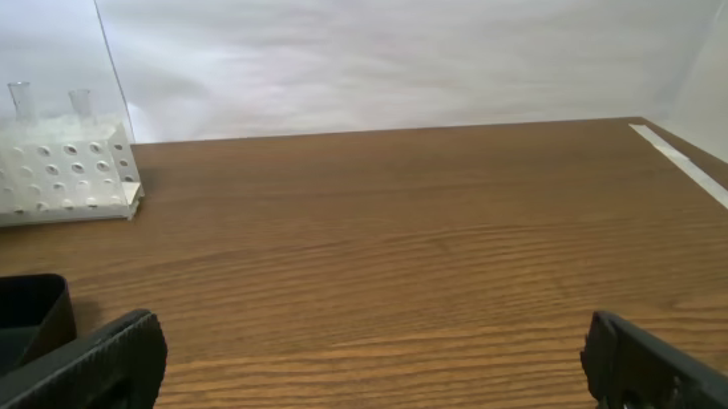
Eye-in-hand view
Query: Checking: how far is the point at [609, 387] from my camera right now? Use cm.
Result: Looks like 8.3 centimeters.
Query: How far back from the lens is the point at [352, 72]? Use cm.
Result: 59.1 centimeters.
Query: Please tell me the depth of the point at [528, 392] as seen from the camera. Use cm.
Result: It's roughly 27.7 centimeters from the lens.
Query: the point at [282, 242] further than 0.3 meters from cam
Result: Yes.
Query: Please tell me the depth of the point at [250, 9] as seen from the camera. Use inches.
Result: That's 21.0 inches.
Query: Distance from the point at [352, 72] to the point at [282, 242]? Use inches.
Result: Somewhere around 11.3 inches.
